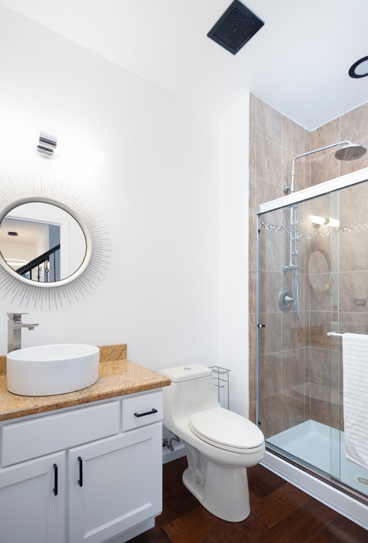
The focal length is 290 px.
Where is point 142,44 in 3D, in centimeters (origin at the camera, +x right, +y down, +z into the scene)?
(-26, -139, 177)

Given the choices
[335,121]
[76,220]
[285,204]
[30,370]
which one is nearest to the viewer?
[30,370]

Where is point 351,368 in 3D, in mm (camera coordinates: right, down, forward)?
(902, 519, 1556)

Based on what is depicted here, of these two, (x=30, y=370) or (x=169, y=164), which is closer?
(x=30, y=370)

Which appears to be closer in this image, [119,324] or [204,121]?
[119,324]

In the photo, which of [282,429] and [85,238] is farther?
[282,429]

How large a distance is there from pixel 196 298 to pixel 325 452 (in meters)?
1.29

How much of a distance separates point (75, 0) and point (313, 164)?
217 centimetres

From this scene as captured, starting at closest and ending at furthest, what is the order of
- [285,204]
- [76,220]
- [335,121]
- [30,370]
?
[30,370] < [76,220] < [285,204] < [335,121]

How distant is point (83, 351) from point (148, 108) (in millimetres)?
1683

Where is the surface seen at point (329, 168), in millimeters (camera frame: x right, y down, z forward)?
(1291, -912, 2562)

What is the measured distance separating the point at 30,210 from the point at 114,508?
149cm

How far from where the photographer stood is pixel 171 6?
1.54 m

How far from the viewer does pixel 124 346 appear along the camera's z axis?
1835mm

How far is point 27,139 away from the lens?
5.19 ft

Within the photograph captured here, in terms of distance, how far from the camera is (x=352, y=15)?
5.20ft

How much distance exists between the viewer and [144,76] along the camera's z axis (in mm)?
2023

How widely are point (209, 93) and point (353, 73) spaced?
99 centimetres

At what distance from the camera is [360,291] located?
168 centimetres

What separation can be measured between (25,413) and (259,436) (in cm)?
115

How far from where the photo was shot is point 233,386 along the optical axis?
2207 millimetres

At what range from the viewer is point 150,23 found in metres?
1.63

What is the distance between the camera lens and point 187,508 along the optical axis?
1.60 metres
